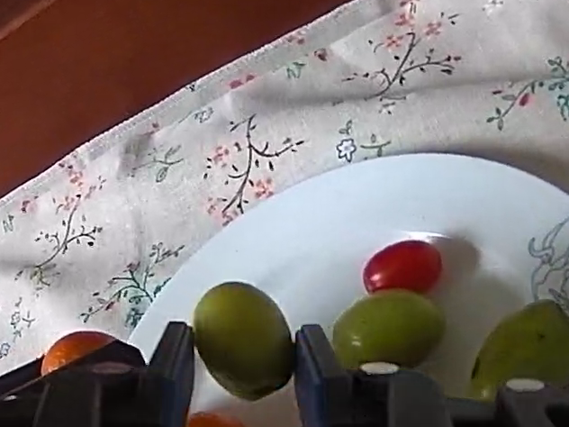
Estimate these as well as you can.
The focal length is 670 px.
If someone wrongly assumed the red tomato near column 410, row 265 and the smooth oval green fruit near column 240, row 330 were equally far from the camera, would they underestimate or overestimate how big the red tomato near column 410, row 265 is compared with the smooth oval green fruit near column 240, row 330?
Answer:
Underestimate.
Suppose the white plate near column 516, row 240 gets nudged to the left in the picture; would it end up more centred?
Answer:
Yes.
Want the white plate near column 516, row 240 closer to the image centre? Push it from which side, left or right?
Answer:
Right.
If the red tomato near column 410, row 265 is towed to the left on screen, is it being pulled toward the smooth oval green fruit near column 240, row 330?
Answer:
Yes.
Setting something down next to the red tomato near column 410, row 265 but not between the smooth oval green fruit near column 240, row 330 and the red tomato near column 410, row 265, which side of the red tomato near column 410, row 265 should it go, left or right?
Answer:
Right.
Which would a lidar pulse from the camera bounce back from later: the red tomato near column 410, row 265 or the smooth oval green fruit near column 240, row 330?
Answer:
The red tomato.
